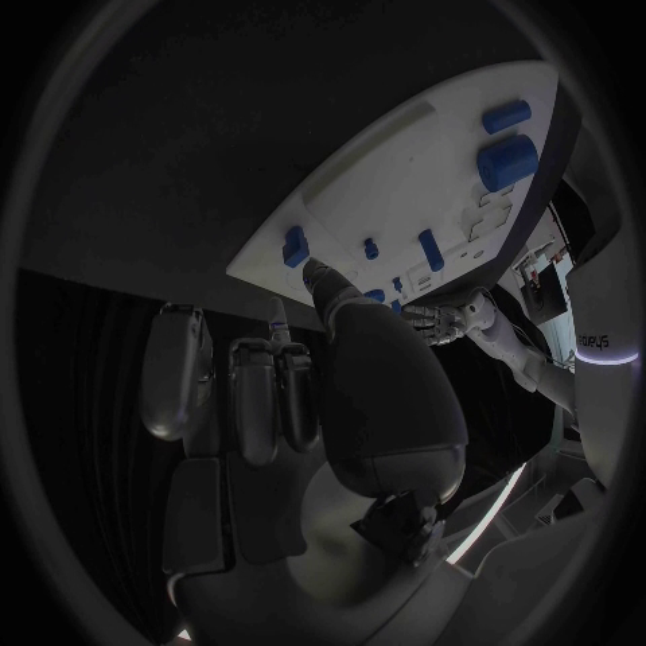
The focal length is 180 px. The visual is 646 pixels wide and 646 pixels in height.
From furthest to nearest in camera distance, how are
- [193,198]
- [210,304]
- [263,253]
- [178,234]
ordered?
1. [210,304]
2. [263,253]
3. [178,234]
4. [193,198]

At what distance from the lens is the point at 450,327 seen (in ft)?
1.382

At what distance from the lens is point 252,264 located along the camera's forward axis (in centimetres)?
18.7

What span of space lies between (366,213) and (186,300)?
0.241 meters

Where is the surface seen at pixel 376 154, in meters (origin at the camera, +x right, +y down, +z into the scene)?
(0.038, -0.090, 0.097)

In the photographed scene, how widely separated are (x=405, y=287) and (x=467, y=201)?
19.1 centimetres

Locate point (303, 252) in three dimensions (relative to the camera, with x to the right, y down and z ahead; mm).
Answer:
(-13, -47, 148)

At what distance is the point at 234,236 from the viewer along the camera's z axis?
0.507ft

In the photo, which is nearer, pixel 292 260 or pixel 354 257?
pixel 292 260

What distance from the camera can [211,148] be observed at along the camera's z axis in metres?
0.086

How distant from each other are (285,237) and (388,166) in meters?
0.103

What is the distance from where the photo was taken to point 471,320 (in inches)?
15.71

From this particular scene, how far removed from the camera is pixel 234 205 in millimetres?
128

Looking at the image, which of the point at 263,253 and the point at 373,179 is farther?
the point at 263,253

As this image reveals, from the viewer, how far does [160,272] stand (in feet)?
0.510

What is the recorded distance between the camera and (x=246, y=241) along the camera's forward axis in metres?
0.165

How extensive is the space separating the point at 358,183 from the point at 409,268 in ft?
0.657
